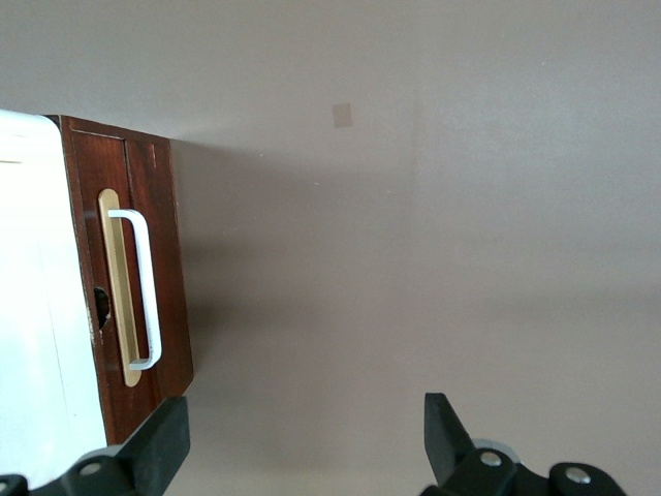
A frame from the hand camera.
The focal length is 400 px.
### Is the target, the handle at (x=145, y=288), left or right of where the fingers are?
left

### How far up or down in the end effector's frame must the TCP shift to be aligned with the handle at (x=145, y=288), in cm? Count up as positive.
-2.5

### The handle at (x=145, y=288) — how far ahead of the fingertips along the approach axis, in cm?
25.0

